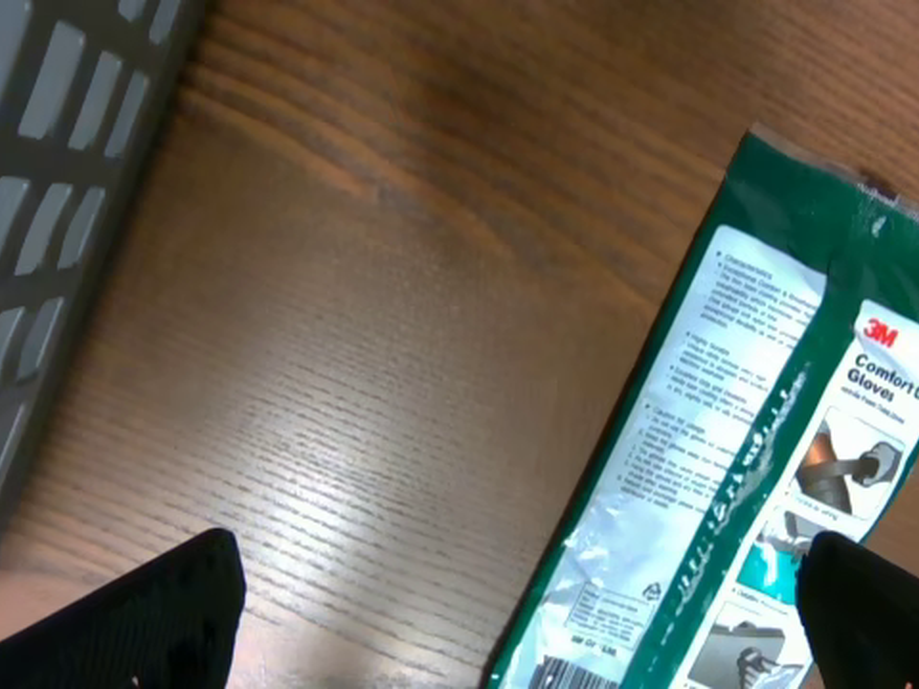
Left or right of the claw is the teal pack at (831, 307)? -> Right
Along the direction of approach, how far does the teal pack lie ahead of the tips? -> About 166 mm
